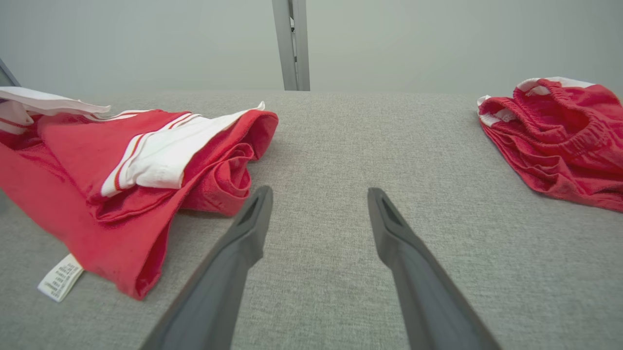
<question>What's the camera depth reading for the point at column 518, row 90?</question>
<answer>24.8 centimetres</answer>
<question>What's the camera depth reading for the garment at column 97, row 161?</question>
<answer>21.0 centimetres</answer>
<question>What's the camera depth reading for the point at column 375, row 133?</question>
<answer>26.2 centimetres</answer>
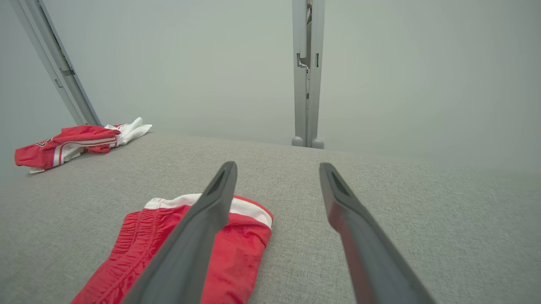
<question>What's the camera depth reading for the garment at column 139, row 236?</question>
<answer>19.7 centimetres</answer>
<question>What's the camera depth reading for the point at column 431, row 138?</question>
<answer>58.5 centimetres</answer>
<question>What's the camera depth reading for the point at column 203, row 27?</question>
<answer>63.4 centimetres</answer>
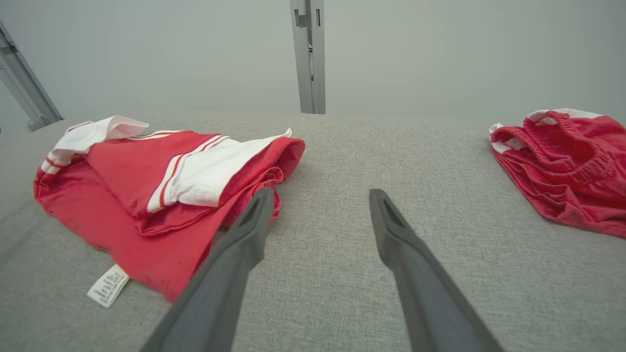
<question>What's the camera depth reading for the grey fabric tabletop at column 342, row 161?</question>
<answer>28.0 centimetres</answer>
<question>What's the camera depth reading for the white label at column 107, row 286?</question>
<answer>17.5 centimetres</answer>
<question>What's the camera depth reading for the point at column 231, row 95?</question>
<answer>74.0 centimetres</answer>
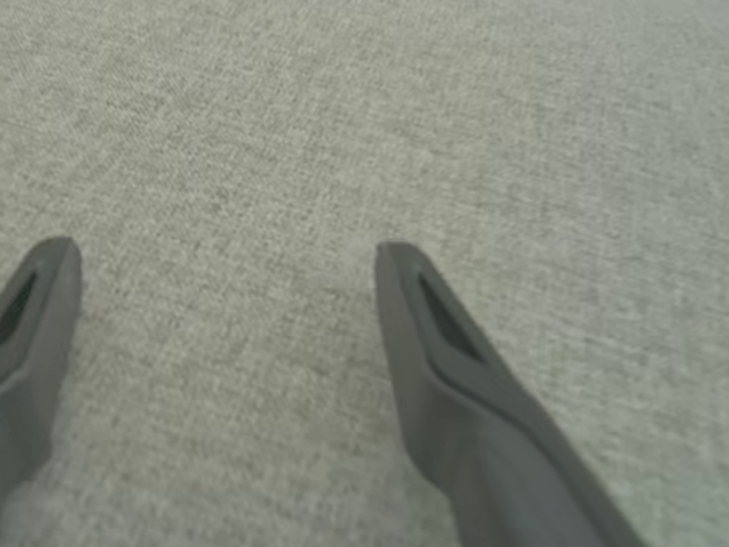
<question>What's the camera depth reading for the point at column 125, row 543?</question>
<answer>8.5 centimetres</answer>
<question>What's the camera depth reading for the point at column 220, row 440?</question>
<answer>9.6 centimetres</answer>
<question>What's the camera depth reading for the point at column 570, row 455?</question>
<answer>8.0 centimetres</answer>
